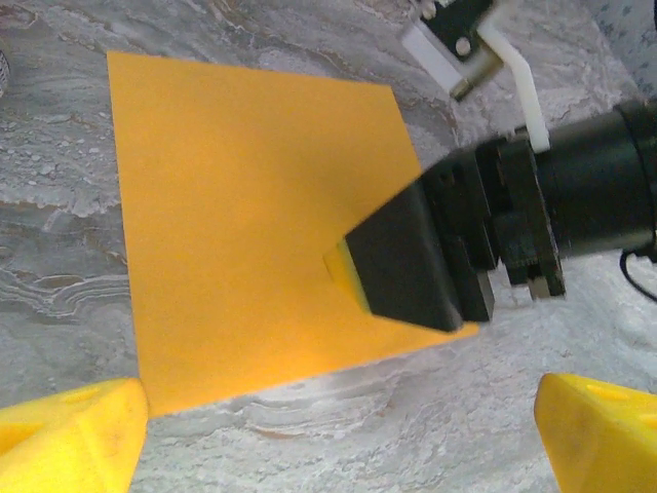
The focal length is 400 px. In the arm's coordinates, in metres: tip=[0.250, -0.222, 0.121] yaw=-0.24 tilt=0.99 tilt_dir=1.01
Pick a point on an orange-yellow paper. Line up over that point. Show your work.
Orange-yellow paper: at (249, 168)
Where the gripper would land: (236, 423)
Offset right in the image ≈ -0.007 m, ignoring height (the point only appears right of the landing spot because of the viewpoint)
Offset up in the image ≈ 0.135 m
Image right, in the arm's axes = (cos(yaw), sin(yaw)) = (cos(-0.24), sin(-0.24)) = (0.971, -0.238)
Image up, in the arm's axes = (-sin(yaw), cos(yaw)) = (0.238, 0.971)
Move = offset right · image right + offset up · image up = -0.007 · (0.971, -0.238) + 0.135 · (0.238, 0.971) = (0.025, 0.133) m
Goal = tip + move = (0.250, -0.222) + (0.025, 0.133) = (0.275, -0.089) m
Length of the move = √(0.025² + 0.133²) = 0.135 m
Lined up before moving (within 0.02 m)? 0.135 ≥ 0.02, so no
